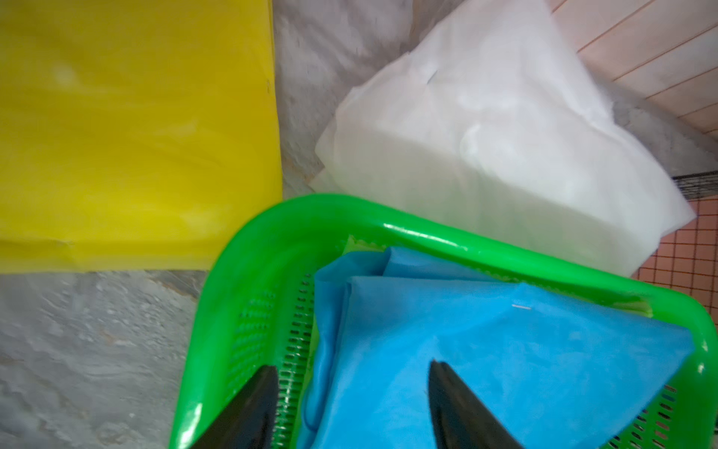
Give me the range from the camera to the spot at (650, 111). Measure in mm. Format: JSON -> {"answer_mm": 339}
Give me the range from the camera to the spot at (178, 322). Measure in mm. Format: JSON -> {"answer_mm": 201}
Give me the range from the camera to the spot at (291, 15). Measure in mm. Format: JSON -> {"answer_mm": 224}
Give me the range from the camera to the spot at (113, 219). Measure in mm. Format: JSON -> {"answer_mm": 172}
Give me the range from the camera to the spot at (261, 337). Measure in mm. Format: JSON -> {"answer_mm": 193}
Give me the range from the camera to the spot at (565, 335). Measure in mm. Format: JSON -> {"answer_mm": 146}
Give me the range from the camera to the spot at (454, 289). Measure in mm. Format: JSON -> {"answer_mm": 128}
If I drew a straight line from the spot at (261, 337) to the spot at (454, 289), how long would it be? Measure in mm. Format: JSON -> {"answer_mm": 147}
